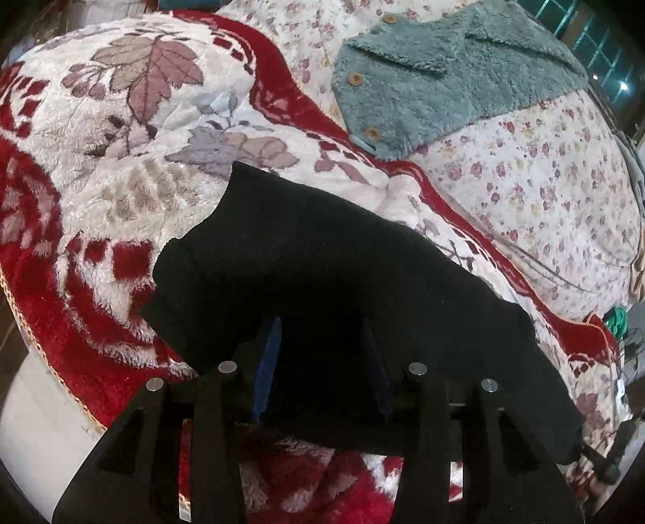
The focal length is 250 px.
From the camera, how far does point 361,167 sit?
0.298 metres

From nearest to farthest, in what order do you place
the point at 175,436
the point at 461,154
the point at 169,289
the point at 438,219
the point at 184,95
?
the point at 175,436 < the point at 169,289 < the point at 184,95 < the point at 438,219 < the point at 461,154

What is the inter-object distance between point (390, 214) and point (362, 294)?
104 mm

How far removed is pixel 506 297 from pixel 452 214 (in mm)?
178

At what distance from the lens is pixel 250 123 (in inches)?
11.23

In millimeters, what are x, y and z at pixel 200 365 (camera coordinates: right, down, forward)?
(-58, 49, 104)

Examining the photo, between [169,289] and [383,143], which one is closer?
[169,289]

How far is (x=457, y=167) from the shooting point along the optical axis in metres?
0.386

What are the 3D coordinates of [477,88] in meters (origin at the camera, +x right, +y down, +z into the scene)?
(0.307, -0.342, 0.318)

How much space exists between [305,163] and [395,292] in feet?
0.571

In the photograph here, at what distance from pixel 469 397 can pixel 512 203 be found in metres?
0.494

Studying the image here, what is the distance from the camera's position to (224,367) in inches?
2.95

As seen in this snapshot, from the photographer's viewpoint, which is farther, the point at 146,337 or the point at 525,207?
the point at 525,207

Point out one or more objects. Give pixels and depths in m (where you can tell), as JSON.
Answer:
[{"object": "teal fleece garment", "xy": [444, 77], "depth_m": 0.325}, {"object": "black pants", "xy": [323, 258], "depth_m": 0.145}, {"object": "floral sheet", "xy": [544, 194]}]

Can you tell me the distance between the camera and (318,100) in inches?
15.61

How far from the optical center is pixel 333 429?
0.102 metres

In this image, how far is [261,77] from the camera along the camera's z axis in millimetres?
305

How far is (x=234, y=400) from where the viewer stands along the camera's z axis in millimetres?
66
